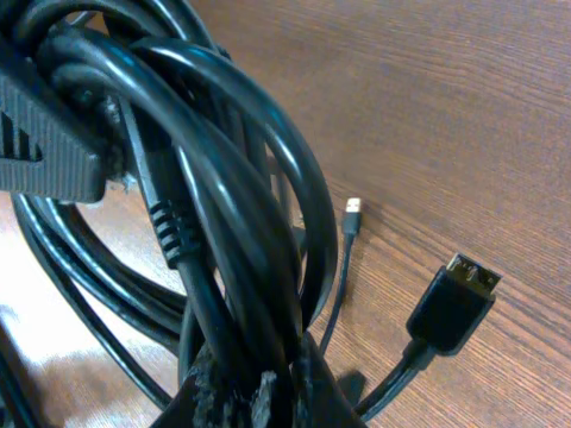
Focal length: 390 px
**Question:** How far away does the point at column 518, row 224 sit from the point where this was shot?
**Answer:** 28.9 centimeters.

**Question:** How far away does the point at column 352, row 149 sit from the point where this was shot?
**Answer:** 36.4 centimeters.

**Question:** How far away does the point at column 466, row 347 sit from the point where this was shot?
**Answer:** 27.1 centimeters.

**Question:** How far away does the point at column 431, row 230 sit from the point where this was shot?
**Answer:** 31.0 centimeters.

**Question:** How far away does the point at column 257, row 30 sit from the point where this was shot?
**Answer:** 47.9 centimeters.

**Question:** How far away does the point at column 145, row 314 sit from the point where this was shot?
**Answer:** 10.6 centimeters.

